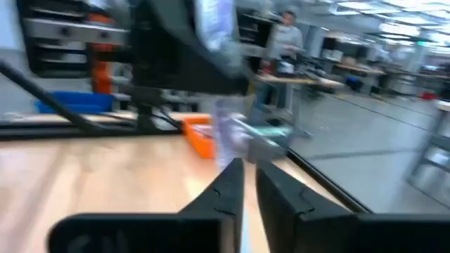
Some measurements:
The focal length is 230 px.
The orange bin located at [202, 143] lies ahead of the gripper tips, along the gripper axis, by 40 centimeters.
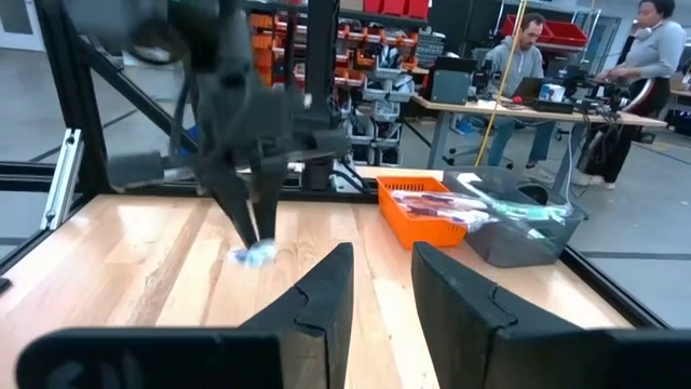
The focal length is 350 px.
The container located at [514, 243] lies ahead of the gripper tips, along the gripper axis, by 33 centimeters.
